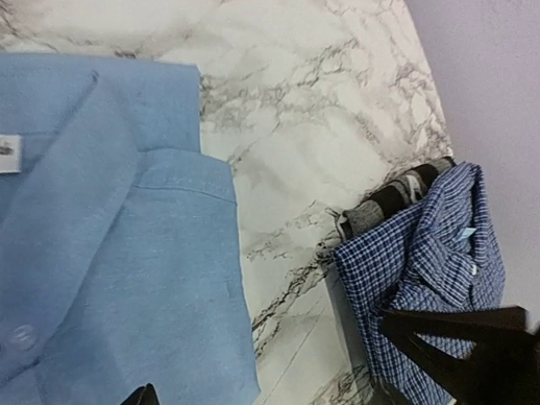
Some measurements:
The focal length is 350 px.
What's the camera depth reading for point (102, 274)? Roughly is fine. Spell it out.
fifteen centimetres
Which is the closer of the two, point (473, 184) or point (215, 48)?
point (215, 48)
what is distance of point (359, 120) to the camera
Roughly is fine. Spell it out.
thirty-three centimetres
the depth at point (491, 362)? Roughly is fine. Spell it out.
fifteen centimetres
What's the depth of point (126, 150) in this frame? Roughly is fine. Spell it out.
sixteen centimetres
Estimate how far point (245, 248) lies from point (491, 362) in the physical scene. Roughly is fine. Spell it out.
seventeen centimetres
